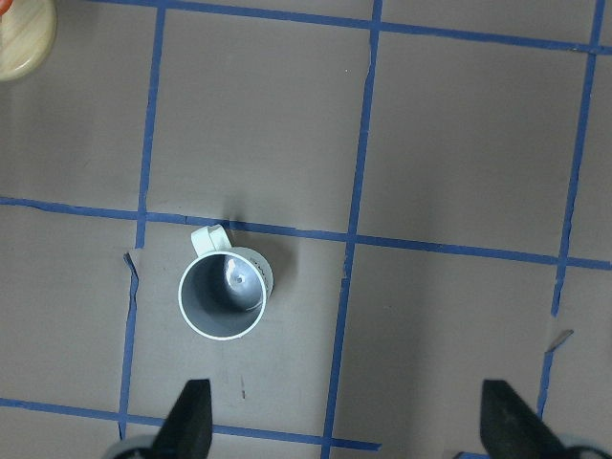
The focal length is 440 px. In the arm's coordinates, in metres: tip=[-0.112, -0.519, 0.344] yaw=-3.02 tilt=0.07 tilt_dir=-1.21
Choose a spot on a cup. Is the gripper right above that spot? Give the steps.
Cup: pixel (226, 284)
Going straight down, the gripper lands at: (324, 270)
Gap right in the picture ≈ -0.113 m
Gap up in the picture ≈ -0.015 m
Picture right, in the arm's axes = (cos(yaw), sin(yaw)) = (cos(-3.02), sin(-3.02)) = (-0.993, -0.121)
Picture up, in the arm's axes = (-sin(yaw), cos(yaw)) = (0.121, -0.993)
Move = gap right × picture right + gap up × picture up = -0.113 × (-0.993, -0.121) + (-0.015) × (0.121, -0.993) = (0.110, 0.029) m
Goal = tip + move = (-0.112, -0.519) + (0.110, 0.029) = (-0.002, -0.490) m
Distance to move = √(0.110² + 0.029²) = 0.114 m
Lined up (within 0.02 m)? 0.114 ≥ 0.02, so no
